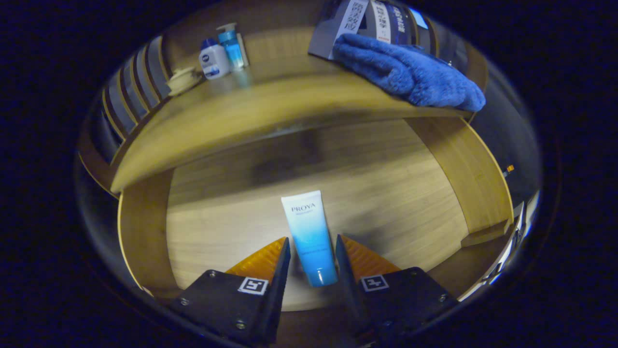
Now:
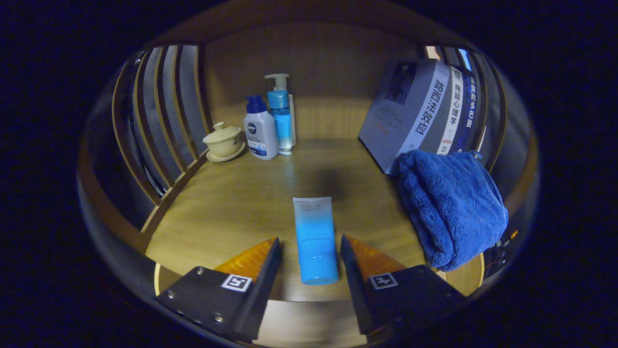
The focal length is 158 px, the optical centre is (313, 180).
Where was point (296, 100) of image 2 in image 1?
[244, 36]
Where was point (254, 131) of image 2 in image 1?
[207, 59]
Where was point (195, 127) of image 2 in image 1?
[159, 80]
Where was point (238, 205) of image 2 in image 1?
[192, 104]
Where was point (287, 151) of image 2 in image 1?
[240, 68]
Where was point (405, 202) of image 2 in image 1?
[348, 68]
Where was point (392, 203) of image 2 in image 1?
[335, 71]
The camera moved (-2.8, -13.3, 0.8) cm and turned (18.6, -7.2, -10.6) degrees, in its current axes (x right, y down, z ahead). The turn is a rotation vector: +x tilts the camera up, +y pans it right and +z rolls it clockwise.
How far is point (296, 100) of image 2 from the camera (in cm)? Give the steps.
In image 1: (244, 36)
Lens distortion: too large to triangulate
Depth ≈ 29.1 cm
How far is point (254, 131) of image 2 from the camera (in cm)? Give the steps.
In image 1: (207, 59)
Lens distortion: too large to triangulate
Depth ≈ 24.6 cm
